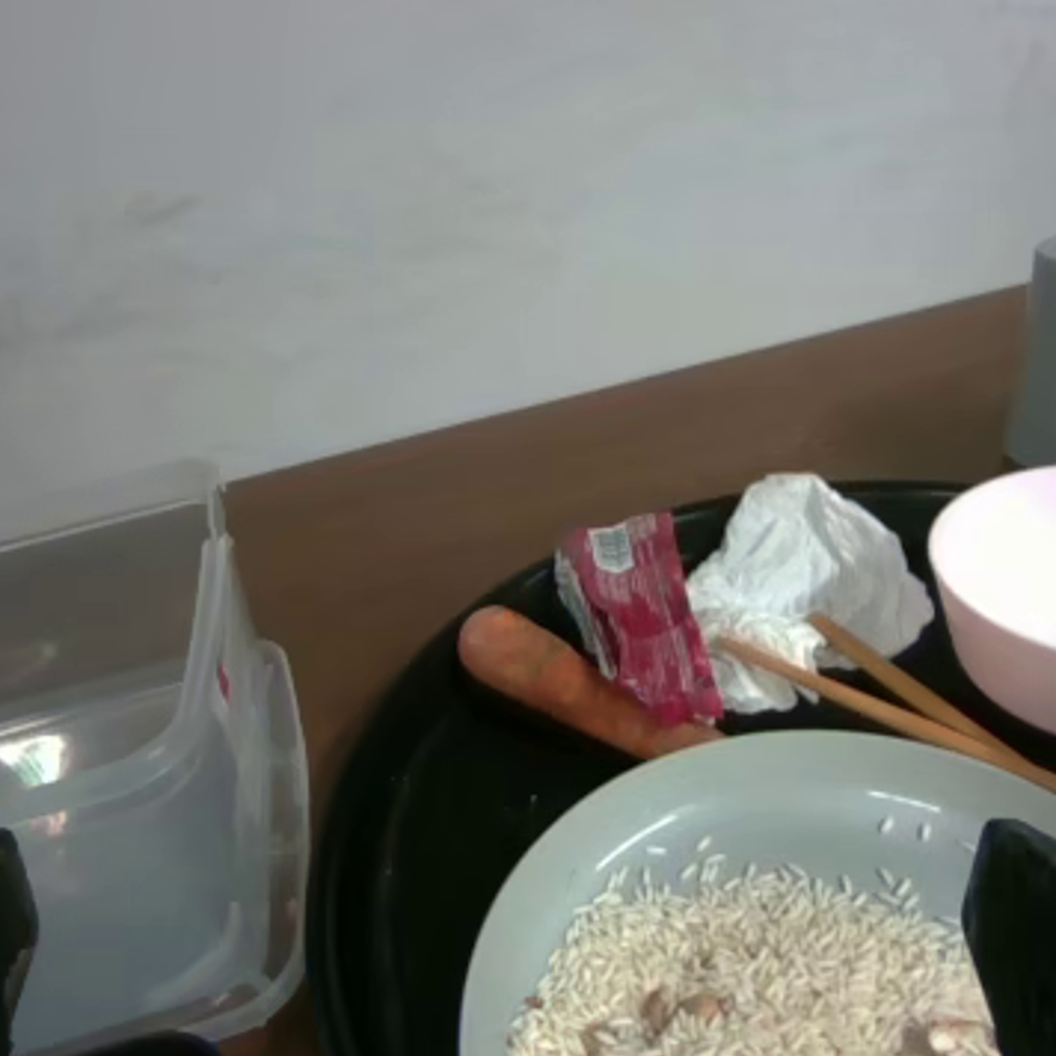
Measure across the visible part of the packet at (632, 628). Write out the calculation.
True span ≈ 4.2 cm
Opposite edges: (584, 642), (693, 612)
Apparent span = √((693 − 584)² + (642 − 612)²) = 113 px
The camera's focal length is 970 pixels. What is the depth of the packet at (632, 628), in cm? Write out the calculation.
Distance = focal length × true span / apparent span = 970 × 4.2 / 113 = 36.1 cm
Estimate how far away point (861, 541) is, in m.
0.40
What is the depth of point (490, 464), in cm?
57.5
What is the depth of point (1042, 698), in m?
0.30
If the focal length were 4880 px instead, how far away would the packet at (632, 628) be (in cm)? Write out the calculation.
Distance = focal length × true span / apparent span = 4880 × 4.2 / 113 = 181.4 cm
